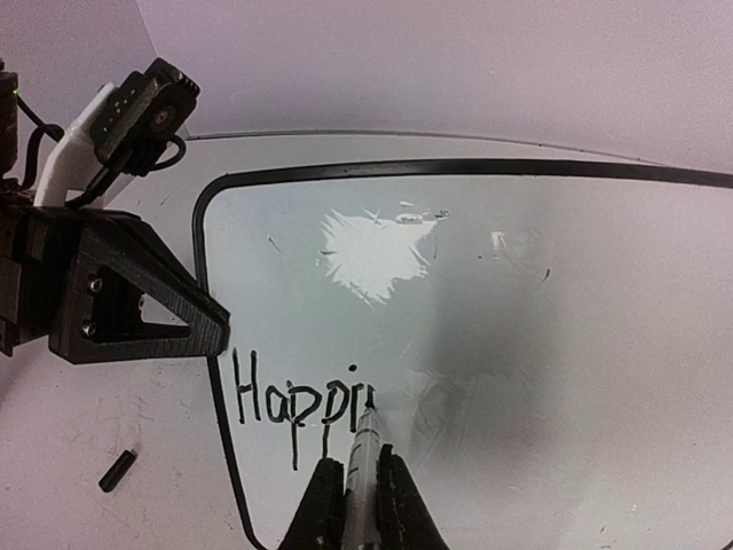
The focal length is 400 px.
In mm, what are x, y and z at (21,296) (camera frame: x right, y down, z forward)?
(-143, 8, 126)

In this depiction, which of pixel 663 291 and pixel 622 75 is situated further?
pixel 622 75

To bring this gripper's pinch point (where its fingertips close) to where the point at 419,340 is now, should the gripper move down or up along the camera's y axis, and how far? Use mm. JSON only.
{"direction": "up", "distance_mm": 27}

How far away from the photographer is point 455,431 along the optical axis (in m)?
0.15

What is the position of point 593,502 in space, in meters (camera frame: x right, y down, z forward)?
(0.111, 0.106, 0.141)

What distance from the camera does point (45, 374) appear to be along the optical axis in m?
0.35

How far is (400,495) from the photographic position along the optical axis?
7.1 centimetres

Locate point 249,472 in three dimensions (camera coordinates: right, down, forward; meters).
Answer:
(-0.054, 0.097, 0.175)

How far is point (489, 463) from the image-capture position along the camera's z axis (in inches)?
5.89

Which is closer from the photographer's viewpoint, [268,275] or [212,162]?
[268,275]

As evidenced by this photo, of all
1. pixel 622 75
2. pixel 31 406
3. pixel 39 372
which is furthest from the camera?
pixel 622 75

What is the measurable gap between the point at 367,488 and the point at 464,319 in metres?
0.08

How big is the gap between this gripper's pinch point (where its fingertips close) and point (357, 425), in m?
0.06

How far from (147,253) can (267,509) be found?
0.459 ft

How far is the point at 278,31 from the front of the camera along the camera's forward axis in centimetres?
53.2

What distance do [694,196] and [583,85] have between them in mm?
422

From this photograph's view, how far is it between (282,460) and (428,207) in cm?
12.9

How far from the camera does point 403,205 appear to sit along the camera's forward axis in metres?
0.14

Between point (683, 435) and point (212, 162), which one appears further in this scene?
point (212, 162)

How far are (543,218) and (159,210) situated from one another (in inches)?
22.23

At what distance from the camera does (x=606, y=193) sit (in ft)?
0.39

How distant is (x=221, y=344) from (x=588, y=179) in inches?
6.23

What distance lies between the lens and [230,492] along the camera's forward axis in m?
0.25

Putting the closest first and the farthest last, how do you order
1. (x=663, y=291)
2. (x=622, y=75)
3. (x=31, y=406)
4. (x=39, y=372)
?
(x=663, y=291) < (x=31, y=406) < (x=39, y=372) < (x=622, y=75)

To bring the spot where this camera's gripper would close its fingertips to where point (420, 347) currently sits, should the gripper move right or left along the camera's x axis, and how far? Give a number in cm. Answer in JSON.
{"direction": "right", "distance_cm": 2.1}

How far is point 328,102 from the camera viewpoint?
609 millimetres

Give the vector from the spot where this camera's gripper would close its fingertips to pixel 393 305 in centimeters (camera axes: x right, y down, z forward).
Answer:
(1.1, -4.1, 5.0)
